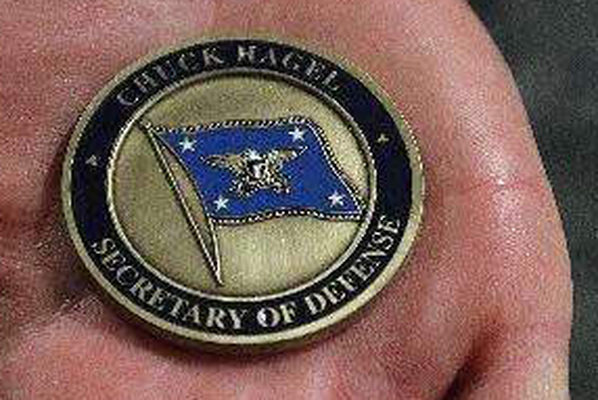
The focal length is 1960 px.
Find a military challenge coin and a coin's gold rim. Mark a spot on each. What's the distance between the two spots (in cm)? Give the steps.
Military challenge coin: pixel (243, 189), depth ~ 26.9 cm
Coin's gold rim: pixel (287, 334), depth ~ 25.7 cm
Offset across the image ~ 2.0 cm
Depth offset = 26.9 - 25.7 = 1.2 cm
Straight-line distance = sqrt(offset across the image**2 + depth offset**2) = sqrt(2.0**2 + 1.2**2) = 2.3 cm
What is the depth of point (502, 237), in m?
0.27
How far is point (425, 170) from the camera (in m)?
0.28
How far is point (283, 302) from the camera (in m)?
0.26
